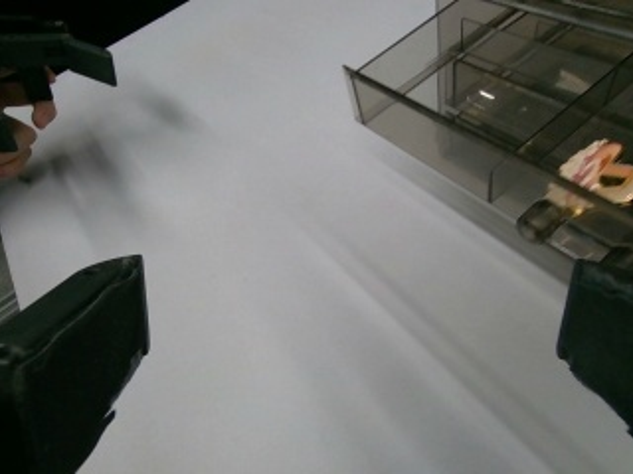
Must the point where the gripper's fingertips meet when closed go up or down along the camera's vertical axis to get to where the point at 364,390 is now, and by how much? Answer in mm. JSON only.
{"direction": "down", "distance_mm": 64}

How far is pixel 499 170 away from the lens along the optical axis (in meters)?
0.141

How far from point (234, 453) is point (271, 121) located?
24.1 cm

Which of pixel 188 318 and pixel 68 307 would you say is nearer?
pixel 68 307

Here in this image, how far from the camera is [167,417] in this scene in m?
0.219

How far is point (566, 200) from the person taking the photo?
125 millimetres

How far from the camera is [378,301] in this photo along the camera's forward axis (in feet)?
0.744

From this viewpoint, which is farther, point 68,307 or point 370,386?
point 370,386

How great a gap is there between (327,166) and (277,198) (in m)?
0.040

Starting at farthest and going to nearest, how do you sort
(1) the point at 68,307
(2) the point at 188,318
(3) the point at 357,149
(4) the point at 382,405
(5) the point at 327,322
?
1. (3) the point at 357,149
2. (2) the point at 188,318
3. (5) the point at 327,322
4. (4) the point at 382,405
5. (1) the point at 68,307

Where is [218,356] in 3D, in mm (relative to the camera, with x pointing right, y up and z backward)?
(-53, -65, -232)

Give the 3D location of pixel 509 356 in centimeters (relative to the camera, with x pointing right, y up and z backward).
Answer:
(8.7, -5.4, -19.4)

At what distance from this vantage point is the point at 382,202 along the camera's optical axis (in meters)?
0.264

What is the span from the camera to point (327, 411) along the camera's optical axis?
0.200 m

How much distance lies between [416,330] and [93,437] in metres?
0.167

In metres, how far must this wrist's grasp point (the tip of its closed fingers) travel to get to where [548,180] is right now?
0.067

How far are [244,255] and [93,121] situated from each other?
26.3cm

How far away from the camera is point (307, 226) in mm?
269

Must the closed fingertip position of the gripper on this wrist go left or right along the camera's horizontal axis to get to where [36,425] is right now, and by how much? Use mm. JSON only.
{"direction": "left", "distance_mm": 43}

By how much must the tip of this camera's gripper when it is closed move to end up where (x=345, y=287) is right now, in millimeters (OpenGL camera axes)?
(9, -19, -124)

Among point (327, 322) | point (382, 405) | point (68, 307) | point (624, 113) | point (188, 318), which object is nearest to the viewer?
point (68, 307)

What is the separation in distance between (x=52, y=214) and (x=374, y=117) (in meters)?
0.295

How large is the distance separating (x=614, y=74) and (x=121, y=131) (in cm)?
37.7

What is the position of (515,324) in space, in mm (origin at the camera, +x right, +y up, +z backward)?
(93, -41, -201)

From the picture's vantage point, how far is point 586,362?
0.081m

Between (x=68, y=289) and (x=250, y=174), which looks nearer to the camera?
(x=68, y=289)

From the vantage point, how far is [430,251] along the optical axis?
23.6 centimetres
